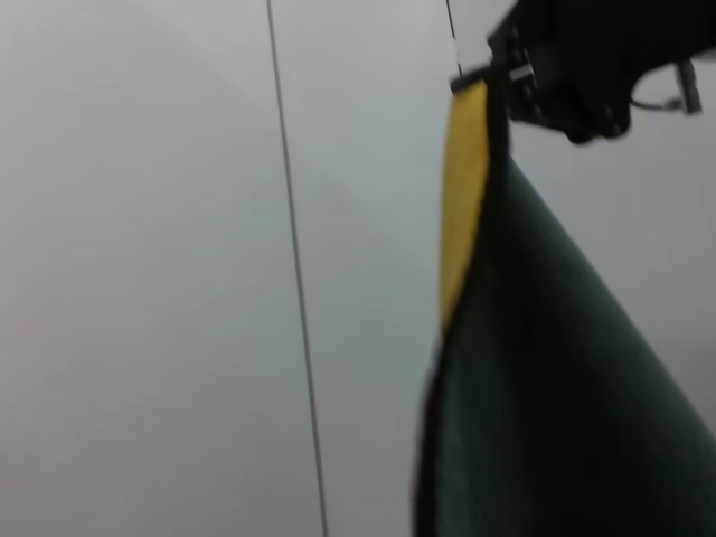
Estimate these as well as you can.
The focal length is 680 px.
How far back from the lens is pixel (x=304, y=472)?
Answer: Pixel (x=304, y=472) sits about 62 cm away.
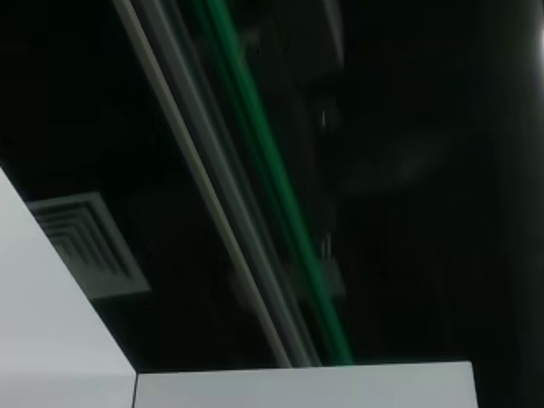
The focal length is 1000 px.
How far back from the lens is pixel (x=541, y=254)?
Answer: Pixel (x=541, y=254) sits about 338 cm away.
